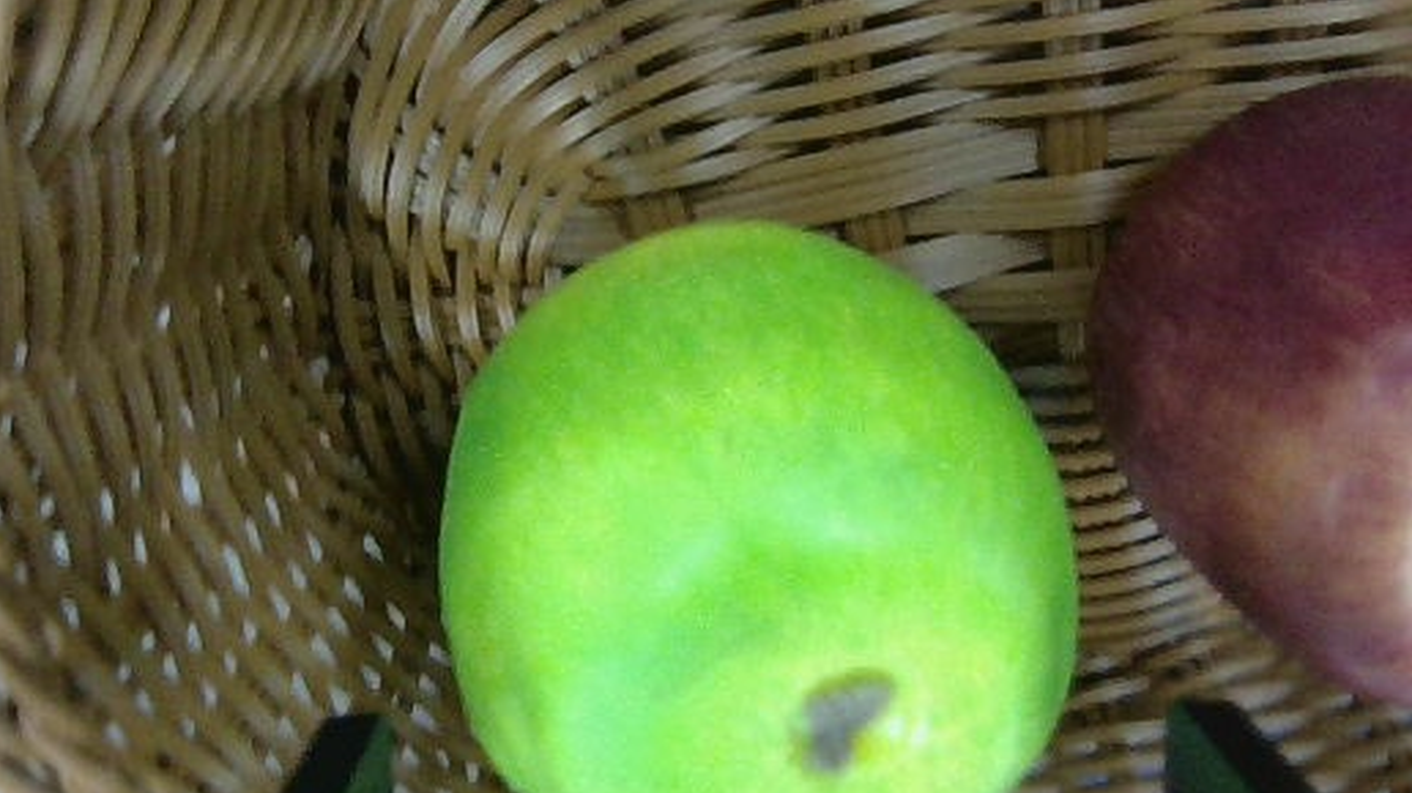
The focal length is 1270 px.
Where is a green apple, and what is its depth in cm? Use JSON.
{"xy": [759, 572], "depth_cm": 13.9}
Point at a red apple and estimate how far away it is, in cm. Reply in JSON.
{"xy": [1317, 307], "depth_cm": 14.8}
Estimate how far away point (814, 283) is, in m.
0.154
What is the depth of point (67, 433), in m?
0.144
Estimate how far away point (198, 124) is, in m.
0.151
